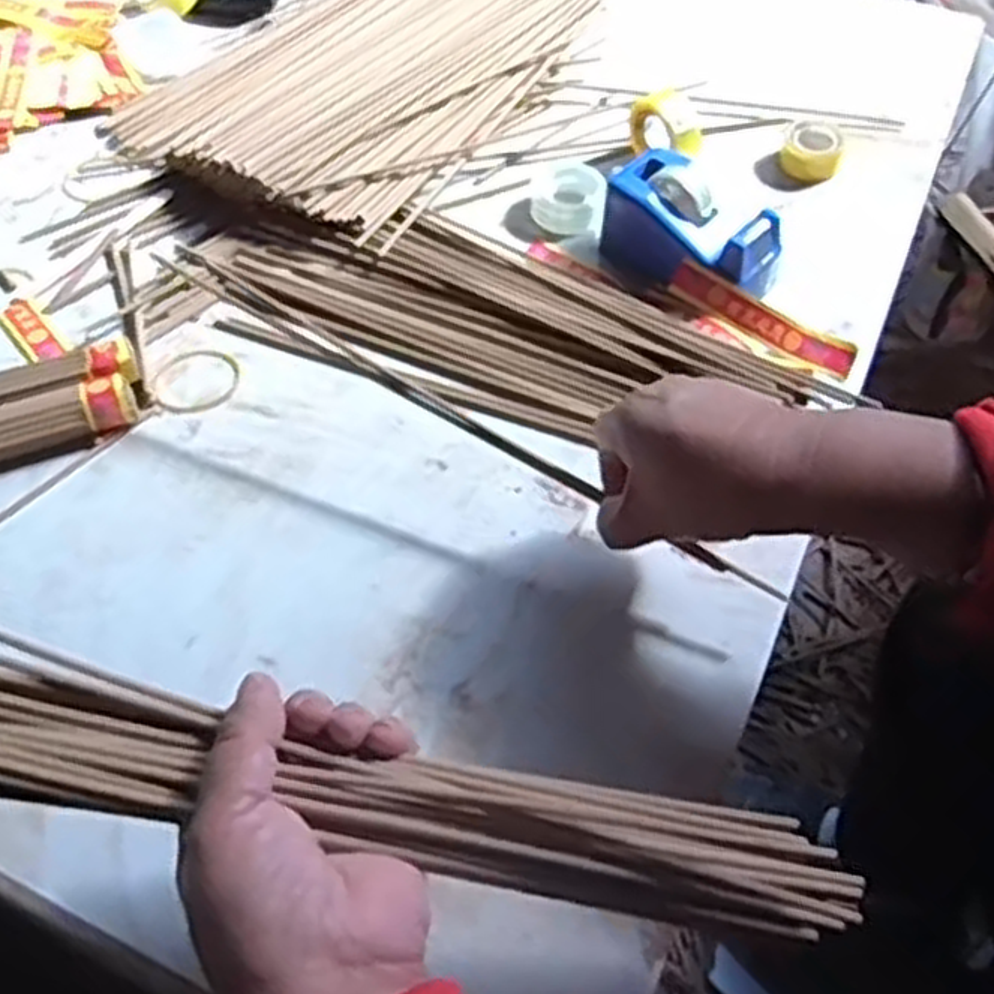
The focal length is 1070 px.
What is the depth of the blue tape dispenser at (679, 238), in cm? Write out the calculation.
Edges: (601, 223), (782, 223)
Real size ≈ 10.4 cm
Apparent size = 782 - 601 = 181 px
Depth = focal length * real size / apparent size = 1070 * 10.4 / 181 = 61.5 cm
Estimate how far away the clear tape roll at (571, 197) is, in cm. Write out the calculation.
Edges: (528, 202), (603, 202)
Real size ≈ 4.7 cm
Apparent size = 603 - 528 = 75 px
Depth = focal length * real size / apparent size = 1070 * 4.7 / 75 = 67.1 cm
